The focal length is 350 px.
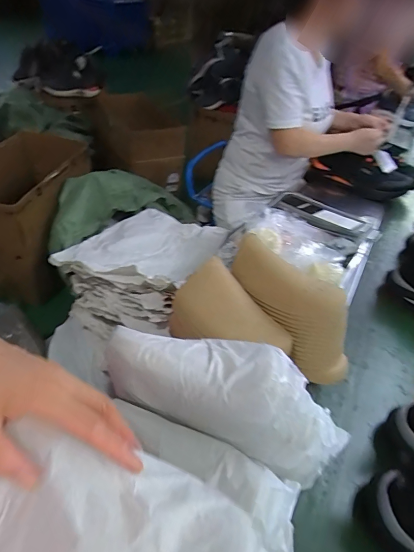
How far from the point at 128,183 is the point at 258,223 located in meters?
0.903

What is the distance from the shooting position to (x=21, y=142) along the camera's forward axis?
1.648 m

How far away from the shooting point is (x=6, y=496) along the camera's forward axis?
0.239 metres

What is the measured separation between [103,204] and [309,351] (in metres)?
1.162

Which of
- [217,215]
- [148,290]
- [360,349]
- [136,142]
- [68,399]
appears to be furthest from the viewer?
[136,142]

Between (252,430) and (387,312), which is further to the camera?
(387,312)

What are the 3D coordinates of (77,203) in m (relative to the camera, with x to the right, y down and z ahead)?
(-0.525, -0.293, 1.426)

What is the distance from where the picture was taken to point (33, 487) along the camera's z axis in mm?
237

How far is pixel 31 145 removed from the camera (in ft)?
5.436

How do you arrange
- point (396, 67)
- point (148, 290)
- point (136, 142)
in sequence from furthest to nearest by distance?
point (136, 142) > point (396, 67) > point (148, 290)

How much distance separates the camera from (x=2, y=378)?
0.246 meters

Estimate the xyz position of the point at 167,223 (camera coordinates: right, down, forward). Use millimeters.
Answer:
(-112, -147, 999)

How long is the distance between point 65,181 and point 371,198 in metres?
1.160

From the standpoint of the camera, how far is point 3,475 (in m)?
0.236

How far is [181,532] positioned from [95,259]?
2.277 feet

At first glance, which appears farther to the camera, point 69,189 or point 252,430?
point 69,189

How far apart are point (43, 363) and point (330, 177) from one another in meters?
1.077

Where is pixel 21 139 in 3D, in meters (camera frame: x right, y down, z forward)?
(-0.870, -0.642, 1.652)

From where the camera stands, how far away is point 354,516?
18.75 inches

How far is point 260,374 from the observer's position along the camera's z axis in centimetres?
34.6

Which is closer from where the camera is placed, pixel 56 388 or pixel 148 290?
pixel 56 388

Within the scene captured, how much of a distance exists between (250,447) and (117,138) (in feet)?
6.813

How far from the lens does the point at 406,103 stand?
4.301ft
